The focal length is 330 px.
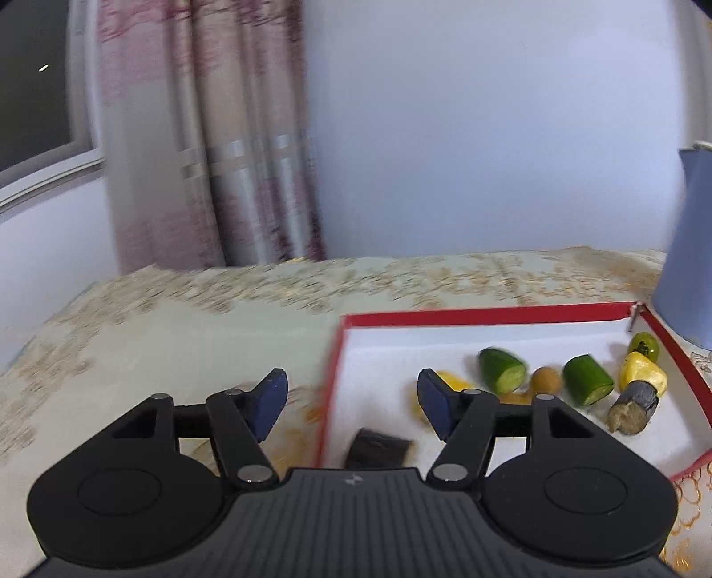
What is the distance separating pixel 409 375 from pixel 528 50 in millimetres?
905

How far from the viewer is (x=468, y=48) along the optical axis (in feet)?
2.28

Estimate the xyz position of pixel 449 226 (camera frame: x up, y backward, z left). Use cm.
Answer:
(22.1, -101.0, -30.2)

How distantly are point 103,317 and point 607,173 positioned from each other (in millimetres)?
1168

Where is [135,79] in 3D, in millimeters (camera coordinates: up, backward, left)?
(438, -455, 442)

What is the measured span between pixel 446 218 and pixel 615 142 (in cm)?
59.4

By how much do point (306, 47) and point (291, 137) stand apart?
1.207 feet

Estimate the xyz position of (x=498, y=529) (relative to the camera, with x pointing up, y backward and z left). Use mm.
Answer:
(-42, -44, -26)

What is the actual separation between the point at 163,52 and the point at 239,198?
399 millimetres

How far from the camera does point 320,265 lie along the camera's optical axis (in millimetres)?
452

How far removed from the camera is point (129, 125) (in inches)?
19.81

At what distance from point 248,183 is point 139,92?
1.118ft

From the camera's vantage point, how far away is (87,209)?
598mm

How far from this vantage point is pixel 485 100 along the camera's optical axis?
29.93 inches

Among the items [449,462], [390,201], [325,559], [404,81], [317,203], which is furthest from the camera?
[317,203]

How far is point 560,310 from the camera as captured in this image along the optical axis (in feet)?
0.89

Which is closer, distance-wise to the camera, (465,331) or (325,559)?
(325,559)

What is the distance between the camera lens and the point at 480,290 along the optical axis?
1.205ft

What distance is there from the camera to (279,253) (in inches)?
36.62

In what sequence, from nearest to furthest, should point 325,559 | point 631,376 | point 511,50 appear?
1. point 325,559
2. point 631,376
3. point 511,50

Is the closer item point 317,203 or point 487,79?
point 487,79

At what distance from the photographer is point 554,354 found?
25.8 cm

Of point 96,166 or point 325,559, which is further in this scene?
point 96,166
